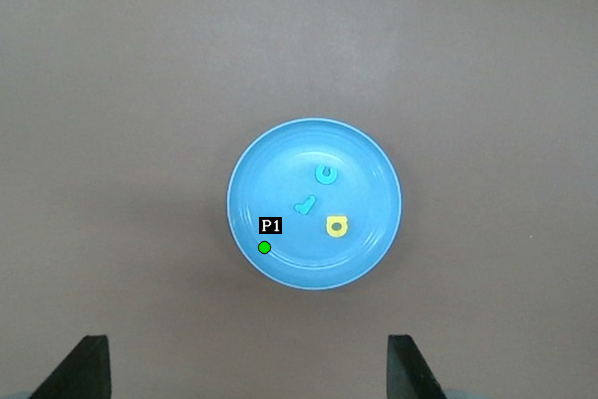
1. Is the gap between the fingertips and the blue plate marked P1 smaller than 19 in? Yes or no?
Yes
